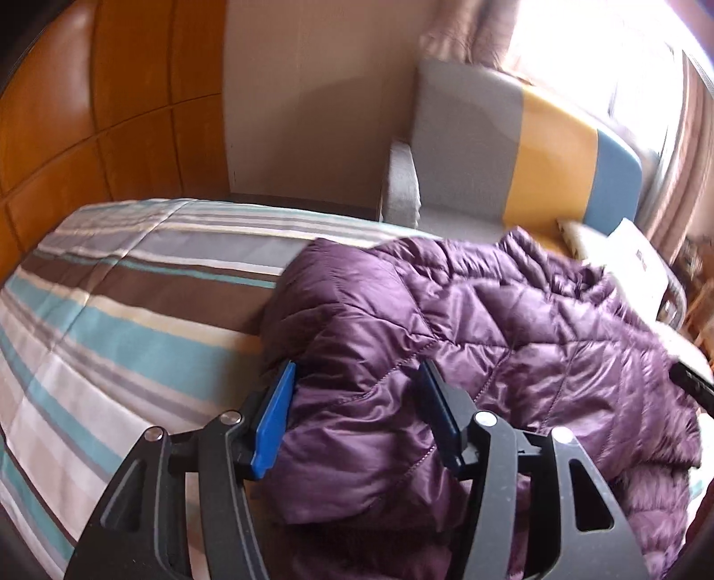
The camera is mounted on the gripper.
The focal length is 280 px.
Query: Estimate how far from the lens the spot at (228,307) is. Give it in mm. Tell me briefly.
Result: Along the camera's viewing axis, the spot at (228,307) is 207 mm out.
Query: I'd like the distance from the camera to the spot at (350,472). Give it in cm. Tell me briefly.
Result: The camera sees the spot at (350,472) at a depth of 9.1 cm.
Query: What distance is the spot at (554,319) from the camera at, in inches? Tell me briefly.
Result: From the viewpoint of this photo, the spot at (554,319) is 6.6 in away.
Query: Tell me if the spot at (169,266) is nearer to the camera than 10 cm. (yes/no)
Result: no
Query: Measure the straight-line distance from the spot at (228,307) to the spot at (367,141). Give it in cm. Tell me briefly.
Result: The straight-line distance between the spot at (228,307) and the spot at (367,141) is 110.1 cm.
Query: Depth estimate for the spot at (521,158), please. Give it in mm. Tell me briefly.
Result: The spot at (521,158) sits 715 mm from the camera.
